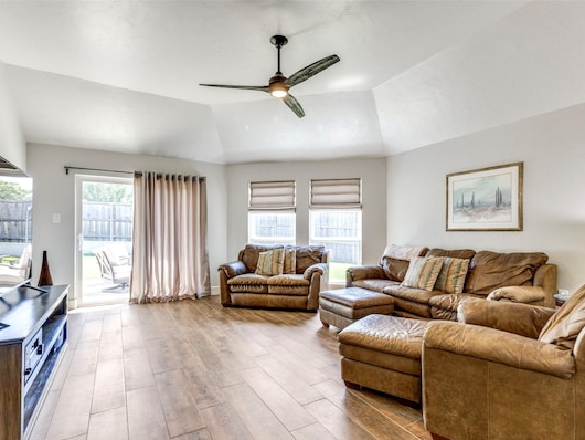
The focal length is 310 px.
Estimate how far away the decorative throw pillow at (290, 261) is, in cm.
493.4
